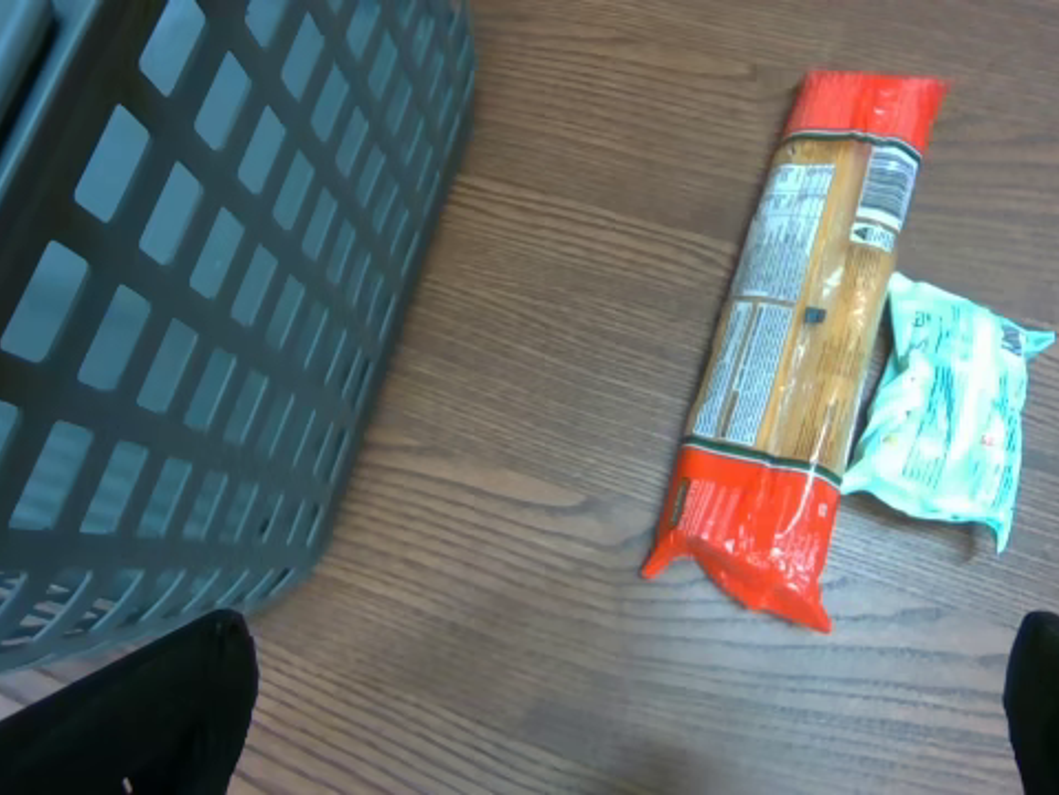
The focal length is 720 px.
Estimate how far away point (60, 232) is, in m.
0.148
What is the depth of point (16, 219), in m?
0.135
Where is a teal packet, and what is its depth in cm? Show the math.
Pixel: (936, 462)
Opposite edges: (877, 396), (1021, 429)
Size in the image = sqrt((1021 - 877)**2 + (429 - 396)**2) = 148 px
Physical size ~ 6.6 cm
Distance from the camera = focal length * physical size / size in the image = 720 * 6.6 / 148 = 32.1 cm
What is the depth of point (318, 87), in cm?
24.3
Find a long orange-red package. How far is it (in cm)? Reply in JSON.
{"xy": [755, 486], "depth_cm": 32.9}
